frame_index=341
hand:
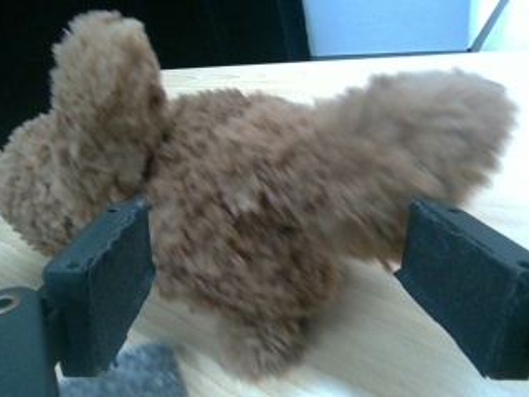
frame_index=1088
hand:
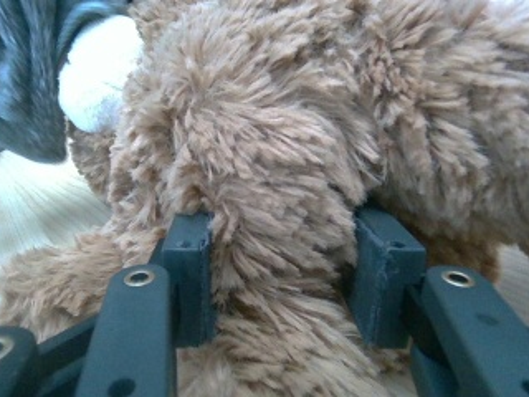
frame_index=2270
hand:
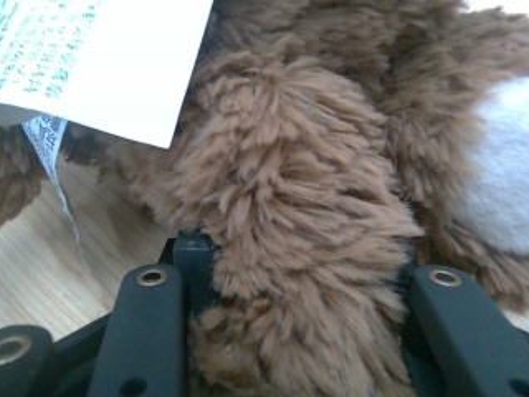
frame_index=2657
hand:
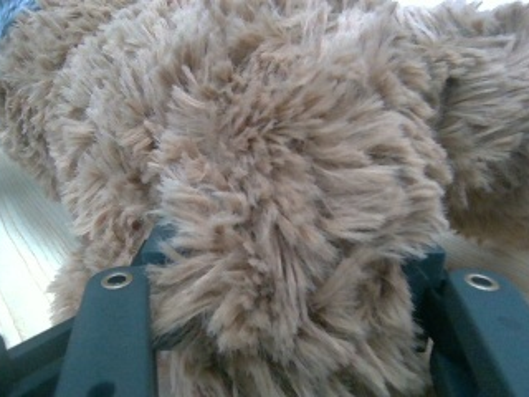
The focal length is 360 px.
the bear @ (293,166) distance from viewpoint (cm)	7.4
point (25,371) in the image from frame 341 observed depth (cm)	4.7
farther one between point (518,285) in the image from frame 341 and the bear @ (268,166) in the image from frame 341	bear @ (268,166) in the image from frame 341
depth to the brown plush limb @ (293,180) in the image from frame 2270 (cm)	7.7
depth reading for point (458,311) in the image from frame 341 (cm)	8.0
